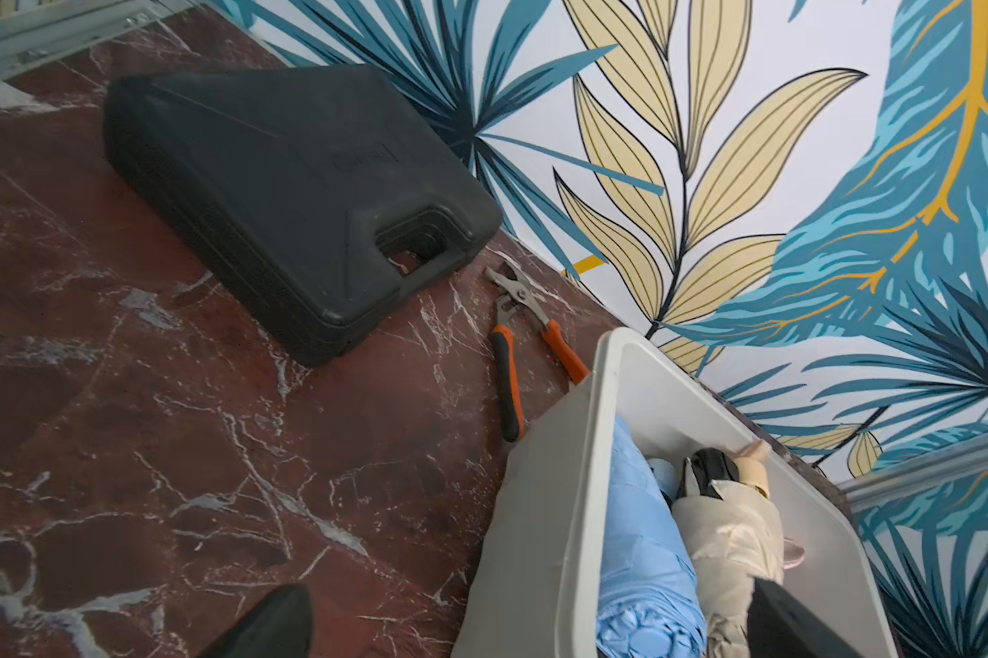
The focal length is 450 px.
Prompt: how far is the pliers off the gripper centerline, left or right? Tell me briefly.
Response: 0.5cm to the left, more or less.

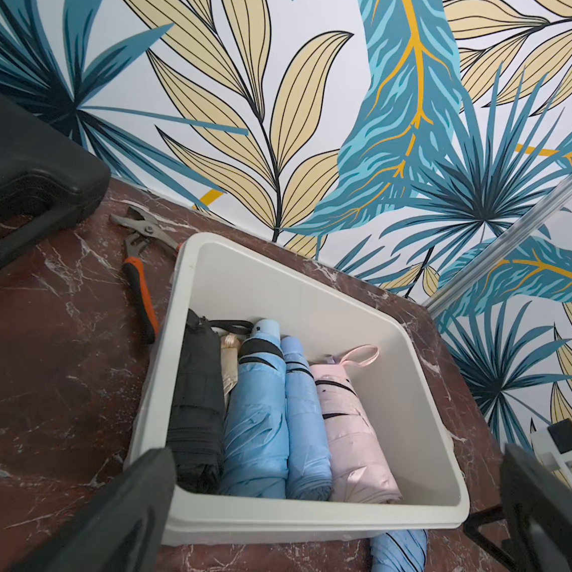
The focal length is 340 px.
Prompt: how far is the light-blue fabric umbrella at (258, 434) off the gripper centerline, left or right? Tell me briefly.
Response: 6.1cm to the left, more or less.

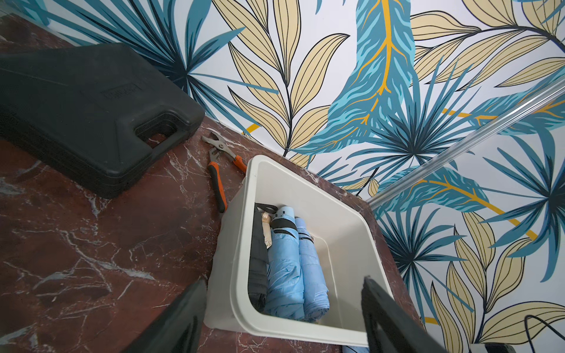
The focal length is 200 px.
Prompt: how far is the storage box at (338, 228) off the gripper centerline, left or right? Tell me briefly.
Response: 12.6cm to the right, more or less.

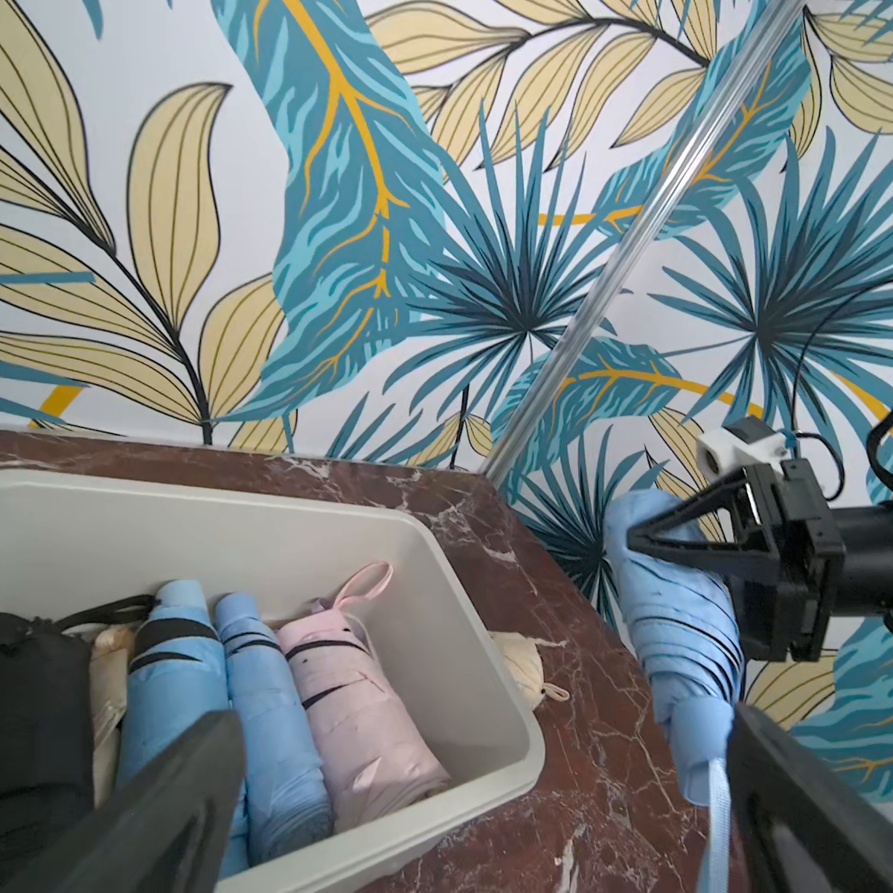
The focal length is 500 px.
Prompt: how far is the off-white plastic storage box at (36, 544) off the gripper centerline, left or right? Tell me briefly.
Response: 24.1cm to the left, more or less.

